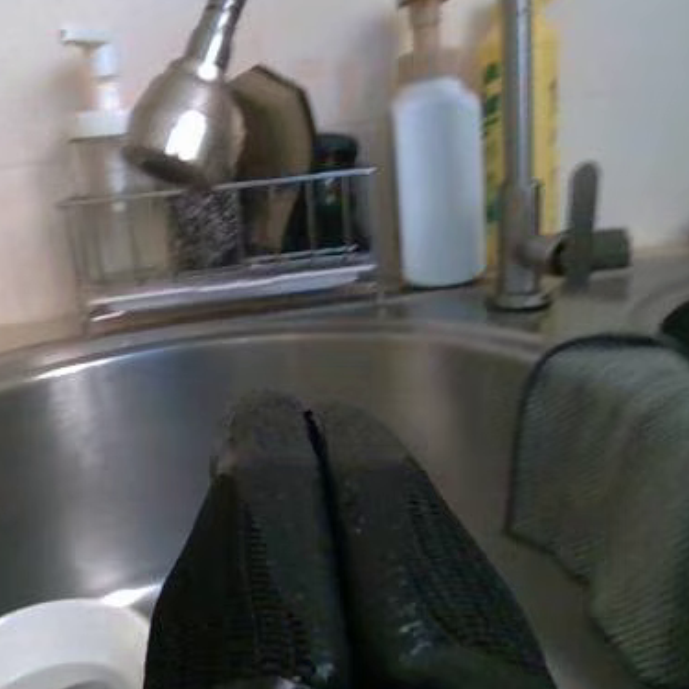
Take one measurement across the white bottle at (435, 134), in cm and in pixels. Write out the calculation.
Real size ≈ 5.3 cm
Edges: (394, 136), (480, 132)
Size in pixels = √((480 − 394)² + (136 − 132)²) = 86 px
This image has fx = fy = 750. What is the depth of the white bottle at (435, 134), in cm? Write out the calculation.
Distance from the camera = focal length × real size ÷ size in pixels = 750 × 5.3 ÷ 86 = 46.2 cm
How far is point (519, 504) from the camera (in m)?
0.353
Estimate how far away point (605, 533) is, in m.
0.290
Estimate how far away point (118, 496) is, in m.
0.426
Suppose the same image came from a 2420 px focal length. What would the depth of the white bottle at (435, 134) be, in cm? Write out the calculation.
Distance from the camera = focal length × real size ÷ size in pixels = 2420 × 5.3 ÷ 86 = 149.1 cm
